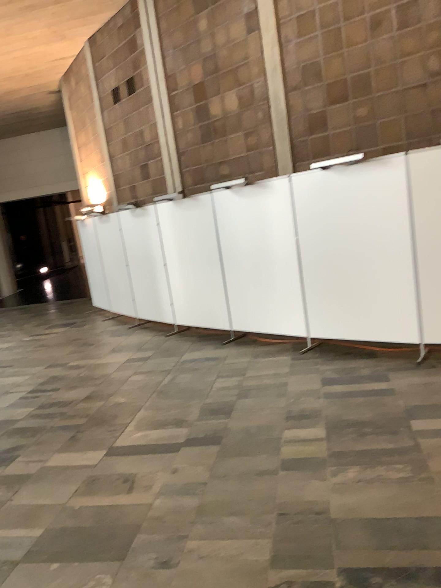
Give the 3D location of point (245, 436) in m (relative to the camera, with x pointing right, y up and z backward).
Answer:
(0.20, -1.12, -3.67)

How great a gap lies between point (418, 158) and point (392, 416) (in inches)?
91.4

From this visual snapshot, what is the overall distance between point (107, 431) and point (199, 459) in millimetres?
1071

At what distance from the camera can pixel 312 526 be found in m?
2.55

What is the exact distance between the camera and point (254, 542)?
2.50m

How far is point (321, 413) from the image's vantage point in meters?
3.86

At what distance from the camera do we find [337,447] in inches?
129

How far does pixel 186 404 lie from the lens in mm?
4488

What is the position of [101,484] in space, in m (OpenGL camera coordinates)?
(-0.80, -1.32, -3.28)

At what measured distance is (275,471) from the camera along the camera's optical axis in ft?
10.3

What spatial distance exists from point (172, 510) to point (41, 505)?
0.92 m

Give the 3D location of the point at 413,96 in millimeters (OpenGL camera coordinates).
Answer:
(1844, 1816, -4637)

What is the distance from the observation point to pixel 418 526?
242 centimetres

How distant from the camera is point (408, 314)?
476 centimetres

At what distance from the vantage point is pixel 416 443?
321cm

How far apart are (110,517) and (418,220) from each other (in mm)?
3555
